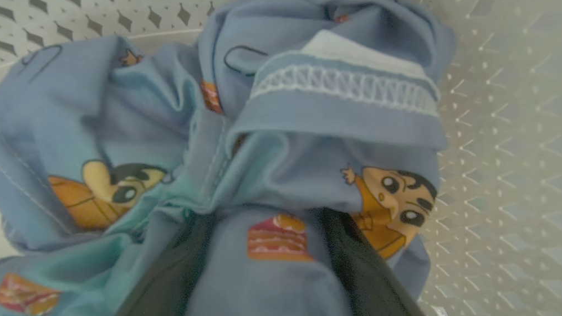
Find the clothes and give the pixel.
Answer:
(106, 127)

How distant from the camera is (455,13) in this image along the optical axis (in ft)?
0.45

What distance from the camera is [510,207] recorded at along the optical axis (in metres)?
0.15

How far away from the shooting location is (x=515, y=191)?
0.15m

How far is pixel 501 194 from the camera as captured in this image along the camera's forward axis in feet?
0.50

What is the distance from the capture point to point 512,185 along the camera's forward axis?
0.503 feet

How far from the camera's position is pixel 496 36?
138mm

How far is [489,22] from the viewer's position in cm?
13.7
